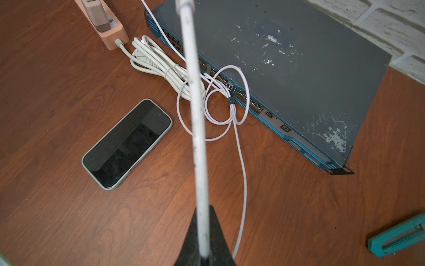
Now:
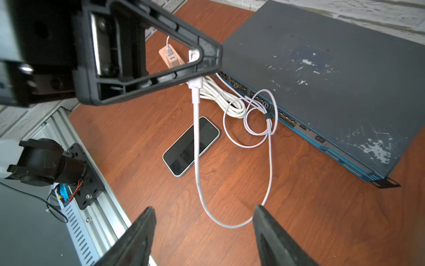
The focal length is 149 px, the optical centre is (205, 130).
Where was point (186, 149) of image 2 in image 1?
[121, 147]
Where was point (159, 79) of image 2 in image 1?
moved
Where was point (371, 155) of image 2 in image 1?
[332, 144]
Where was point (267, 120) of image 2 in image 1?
[231, 105]
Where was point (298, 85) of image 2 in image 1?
[265, 65]
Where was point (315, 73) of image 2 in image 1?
[281, 53]
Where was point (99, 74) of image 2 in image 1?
moved
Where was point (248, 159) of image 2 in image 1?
[209, 155]
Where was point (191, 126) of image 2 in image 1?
[130, 112]
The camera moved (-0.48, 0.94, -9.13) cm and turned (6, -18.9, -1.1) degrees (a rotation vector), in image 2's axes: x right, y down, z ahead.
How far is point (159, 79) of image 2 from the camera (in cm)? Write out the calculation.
Match in image 1: it moved, so can't triangulate
Depth by eye ≈ 9.4 cm
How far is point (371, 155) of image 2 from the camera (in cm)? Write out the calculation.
Match in image 1: (332, 144)
Lens distortion: small
Corrected for the turn = (332, 144) rotated by (-6, 18.9, 1.1) degrees = (461, 176)
Parallax in x = 461 - 371 = 90 px
Pixels from centre = 461 - 205 = 256 px
Depth = (focal length × move right - pixels from centre × move ahead) / parallax = (149 × (-0.48) - 256 × (-9.13)) / 90 = (-71.52 - (-2337.28)) / 90 = 2265.76 / 90 = 25.2 cm
